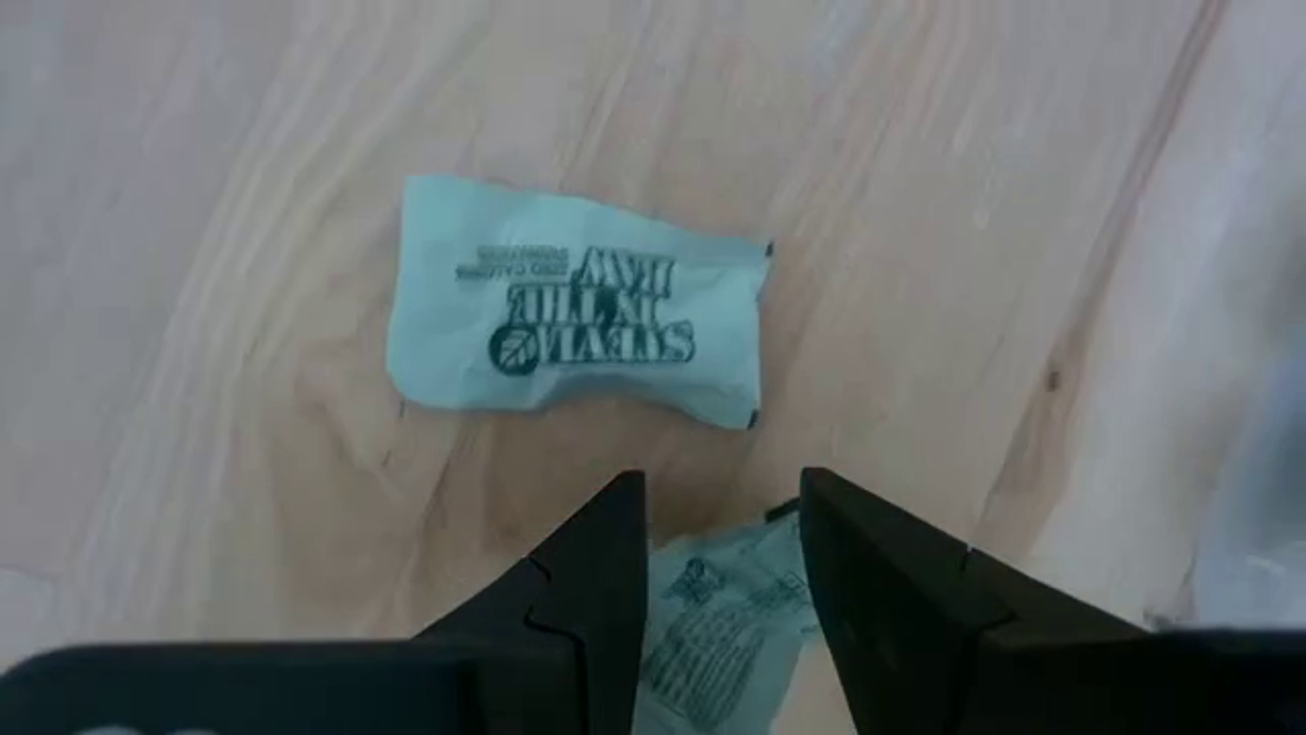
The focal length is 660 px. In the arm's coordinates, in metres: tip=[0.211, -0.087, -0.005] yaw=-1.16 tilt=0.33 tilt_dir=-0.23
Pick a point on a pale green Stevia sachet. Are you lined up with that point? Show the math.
Pale green Stevia sachet: at (702, 625)
Going straight down, the gripper lands at: (707, 478)
Gap right in the picture ≈ -0.003 m
Gap up in the picture ≈ -0.023 m
Picture right, in the arm's axes = (cos(yaw), sin(yaw)) = (cos(-1.16), sin(-1.16)) = (0.399, -0.917)
Picture up, in the arm's axes = (-sin(yaw), cos(yaw)) = (0.917, 0.399)
Move = gap right · picture right + gap up · picture up = -0.003 · (0.399, -0.917) + (-0.023) · (0.917, 0.399) = (-0.022, -0.006) m
Goal = tip + move = (0.211, -0.087) + (-0.022, -0.006) = (0.189, -0.093) m
Distance to move = √((-0.022)² + (-0.006)²) = 0.023 m
Lined up (within 0.02 m)? 0.023 ≥ 0.02, so no
